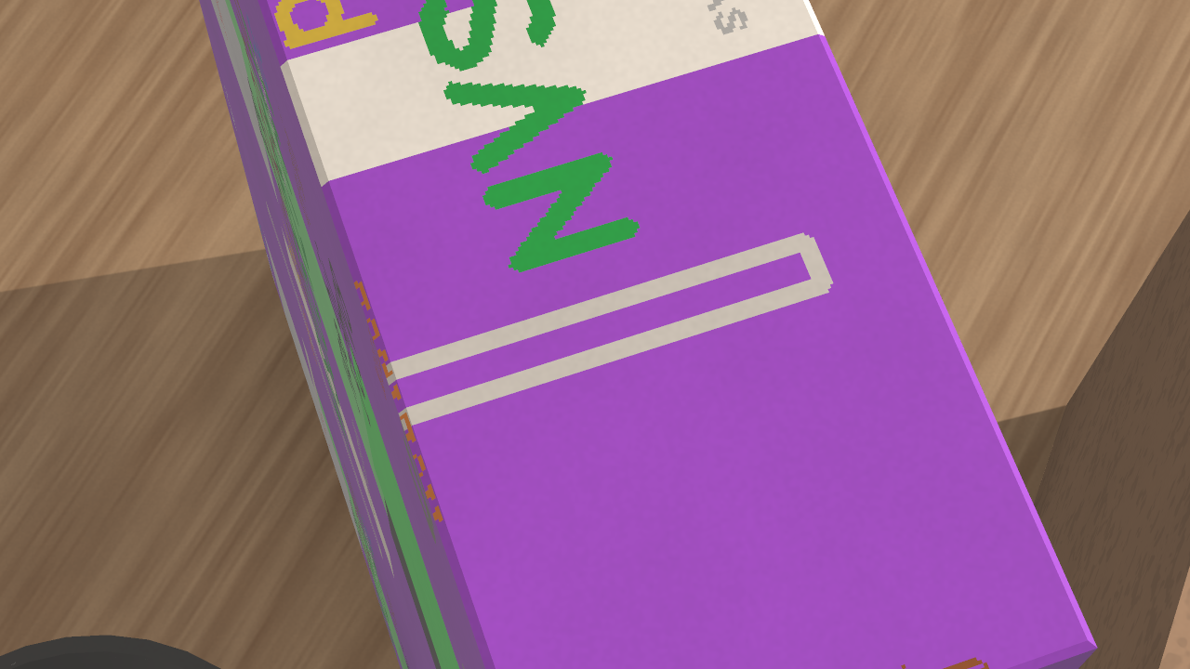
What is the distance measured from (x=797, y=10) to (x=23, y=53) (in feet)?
1.254

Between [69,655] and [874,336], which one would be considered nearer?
[874,336]

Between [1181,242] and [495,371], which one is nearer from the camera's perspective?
[495,371]

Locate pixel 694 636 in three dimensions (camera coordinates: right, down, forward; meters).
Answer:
(0.009, 0.027, 0.197)

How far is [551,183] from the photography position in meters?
0.213

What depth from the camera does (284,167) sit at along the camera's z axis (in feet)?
0.918

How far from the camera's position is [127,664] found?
399 mm

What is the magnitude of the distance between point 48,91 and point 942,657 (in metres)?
0.410

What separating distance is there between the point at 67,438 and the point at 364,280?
0.334m

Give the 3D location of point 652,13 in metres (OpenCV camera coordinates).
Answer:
(0.006, -0.032, 0.221)

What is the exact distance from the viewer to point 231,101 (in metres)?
0.419

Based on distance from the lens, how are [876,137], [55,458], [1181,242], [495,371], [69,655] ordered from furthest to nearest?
[876,137], [55,458], [1181,242], [69,655], [495,371]

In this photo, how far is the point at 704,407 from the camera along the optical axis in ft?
0.672

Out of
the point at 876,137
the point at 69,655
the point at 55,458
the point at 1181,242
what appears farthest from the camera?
the point at 876,137

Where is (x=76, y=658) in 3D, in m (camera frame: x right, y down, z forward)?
(-0.092, 0.058, 0.396)

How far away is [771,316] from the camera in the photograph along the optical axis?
0.209 m

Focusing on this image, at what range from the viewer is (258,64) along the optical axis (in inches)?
10.31

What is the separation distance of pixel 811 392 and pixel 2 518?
351 mm

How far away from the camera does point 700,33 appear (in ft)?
0.722

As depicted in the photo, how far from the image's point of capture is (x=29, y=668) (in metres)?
0.396

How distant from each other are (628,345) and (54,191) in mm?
370
